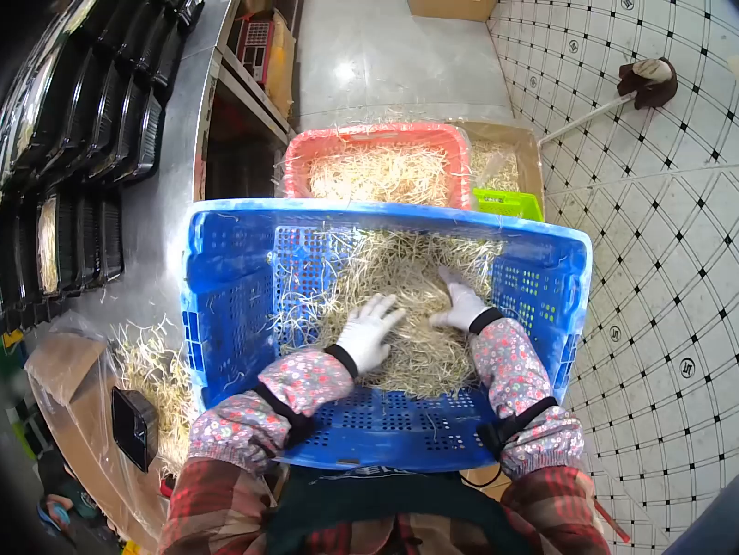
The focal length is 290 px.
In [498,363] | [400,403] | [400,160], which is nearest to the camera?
[498,363]

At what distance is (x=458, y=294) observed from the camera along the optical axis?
477 mm

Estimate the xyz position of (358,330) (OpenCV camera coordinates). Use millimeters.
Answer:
(-17, 84, 448)

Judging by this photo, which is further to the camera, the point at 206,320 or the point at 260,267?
the point at 260,267

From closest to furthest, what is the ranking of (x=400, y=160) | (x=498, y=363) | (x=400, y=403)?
(x=498, y=363) → (x=400, y=403) → (x=400, y=160)

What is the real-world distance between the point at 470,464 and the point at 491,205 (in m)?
0.958

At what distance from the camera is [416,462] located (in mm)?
379

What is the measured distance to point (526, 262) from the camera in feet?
1.588

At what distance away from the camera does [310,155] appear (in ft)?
2.270

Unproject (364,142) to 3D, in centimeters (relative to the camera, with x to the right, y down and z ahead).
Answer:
(-1.6, -33.3, 65.1)

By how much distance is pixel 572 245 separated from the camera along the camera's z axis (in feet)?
1.150

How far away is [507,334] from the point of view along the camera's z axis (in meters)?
0.371

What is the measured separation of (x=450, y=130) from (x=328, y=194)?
13.71 inches

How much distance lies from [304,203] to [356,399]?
42.6cm

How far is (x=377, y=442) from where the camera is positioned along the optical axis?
430 mm

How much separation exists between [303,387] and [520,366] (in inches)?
11.41

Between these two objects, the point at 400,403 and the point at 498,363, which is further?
the point at 400,403

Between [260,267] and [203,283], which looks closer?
[203,283]

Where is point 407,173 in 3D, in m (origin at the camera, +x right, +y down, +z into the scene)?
(0.094, -0.262, 0.682)

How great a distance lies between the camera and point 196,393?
0.363m

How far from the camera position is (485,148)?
111.7 cm

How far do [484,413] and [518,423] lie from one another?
0.216 metres

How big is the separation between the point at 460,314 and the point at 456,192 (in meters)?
0.316
